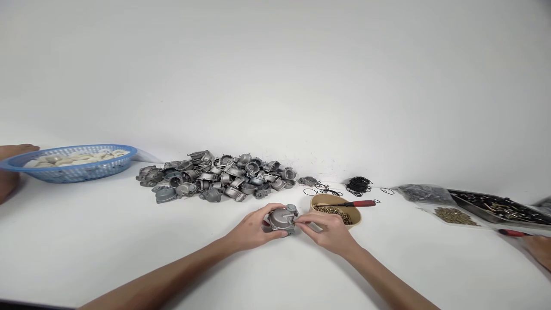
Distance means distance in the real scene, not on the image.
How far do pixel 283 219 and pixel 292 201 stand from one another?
0.18m

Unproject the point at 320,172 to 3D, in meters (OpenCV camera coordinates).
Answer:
(0.220, 0.113, 0.642)

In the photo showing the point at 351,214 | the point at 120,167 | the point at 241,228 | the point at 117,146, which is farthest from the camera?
the point at 117,146

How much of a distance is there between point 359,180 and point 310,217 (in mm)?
427

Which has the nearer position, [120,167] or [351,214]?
[351,214]

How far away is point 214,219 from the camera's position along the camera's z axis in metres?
0.37

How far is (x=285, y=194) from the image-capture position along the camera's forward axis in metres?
0.51

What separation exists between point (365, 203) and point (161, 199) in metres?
0.62

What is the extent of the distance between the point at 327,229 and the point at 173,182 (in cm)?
52.8

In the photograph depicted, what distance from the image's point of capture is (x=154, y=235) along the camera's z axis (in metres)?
0.31

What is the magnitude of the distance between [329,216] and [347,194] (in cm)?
35.8

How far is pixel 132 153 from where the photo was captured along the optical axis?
57.1 cm

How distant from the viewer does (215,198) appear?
0.42m

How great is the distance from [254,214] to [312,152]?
0.40 metres

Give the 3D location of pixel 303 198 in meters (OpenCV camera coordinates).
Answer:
(0.108, 0.221, 0.503)

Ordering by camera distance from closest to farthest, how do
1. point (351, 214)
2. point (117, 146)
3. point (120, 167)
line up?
1. point (351, 214)
2. point (120, 167)
3. point (117, 146)

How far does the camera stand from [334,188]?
614 mm

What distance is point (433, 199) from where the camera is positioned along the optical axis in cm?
56.3

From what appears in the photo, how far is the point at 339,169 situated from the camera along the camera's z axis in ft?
2.06

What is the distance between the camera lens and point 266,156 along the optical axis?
0.61 metres

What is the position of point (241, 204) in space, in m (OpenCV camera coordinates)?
(-0.110, 0.219, 0.435)

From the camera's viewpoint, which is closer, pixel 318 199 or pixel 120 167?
pixel 318 199
